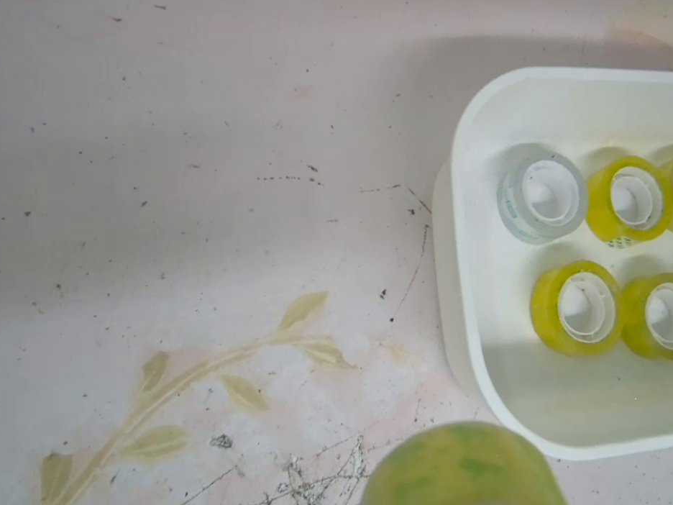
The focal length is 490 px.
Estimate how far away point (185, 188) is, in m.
0.245
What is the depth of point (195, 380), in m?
0.233
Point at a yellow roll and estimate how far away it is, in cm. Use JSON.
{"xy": [577, 290], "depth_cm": 28.4}
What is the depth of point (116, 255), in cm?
23.4
